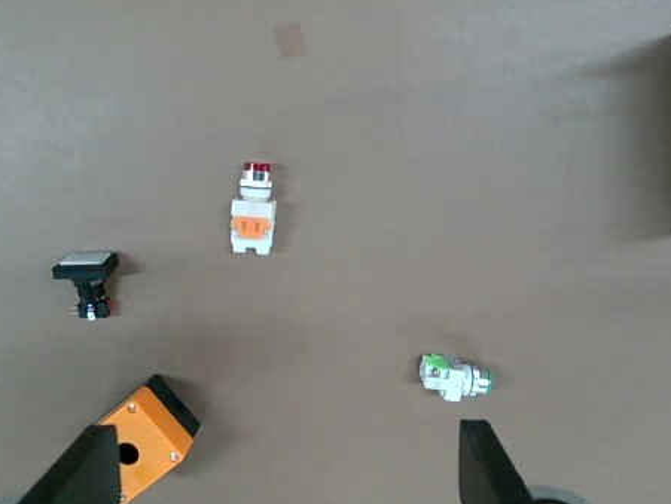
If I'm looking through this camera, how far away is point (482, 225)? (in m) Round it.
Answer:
roughly 0.54 meters
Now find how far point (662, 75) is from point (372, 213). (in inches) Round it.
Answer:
roughly 11 inches
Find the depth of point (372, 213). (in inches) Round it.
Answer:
roughly 21 inches
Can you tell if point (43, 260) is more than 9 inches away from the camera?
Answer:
yes
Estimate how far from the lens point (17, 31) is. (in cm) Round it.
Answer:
roughly 52 centimeters
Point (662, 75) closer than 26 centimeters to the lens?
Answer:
no
